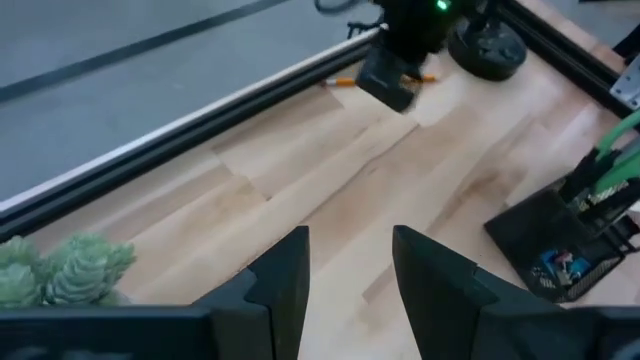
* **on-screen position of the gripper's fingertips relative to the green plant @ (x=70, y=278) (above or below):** Above.
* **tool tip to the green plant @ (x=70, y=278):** 151 millimeters.
